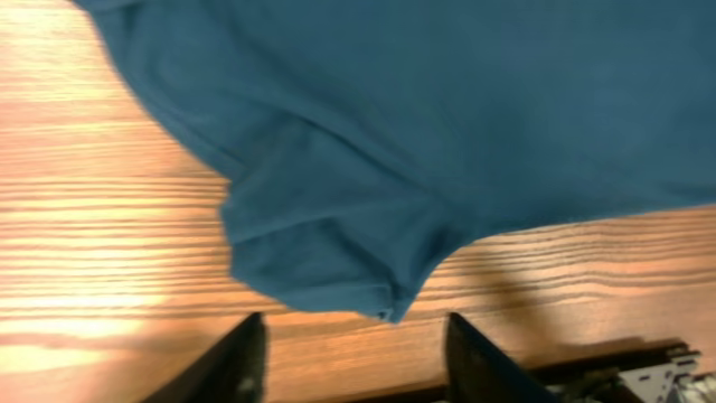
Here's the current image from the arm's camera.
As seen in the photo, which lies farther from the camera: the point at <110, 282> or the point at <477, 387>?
the point at <110, 282>
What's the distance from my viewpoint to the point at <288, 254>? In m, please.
0.29 m
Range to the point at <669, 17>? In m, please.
0.29 m
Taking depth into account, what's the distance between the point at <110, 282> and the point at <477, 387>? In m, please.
0.29 m
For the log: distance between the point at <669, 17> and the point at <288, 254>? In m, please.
0.36 m
